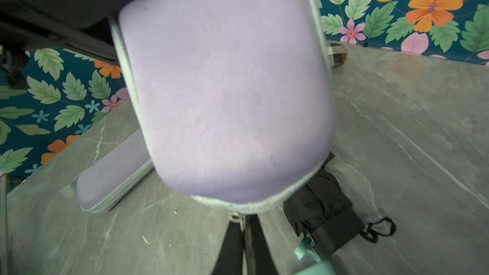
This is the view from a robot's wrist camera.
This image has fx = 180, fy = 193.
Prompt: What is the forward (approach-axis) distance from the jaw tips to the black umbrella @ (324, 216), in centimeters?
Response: Approx. 6.6 centimeters.

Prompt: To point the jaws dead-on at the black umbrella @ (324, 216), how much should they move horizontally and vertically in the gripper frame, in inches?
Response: Right by 3.6 inches, down by 3.6 inches.

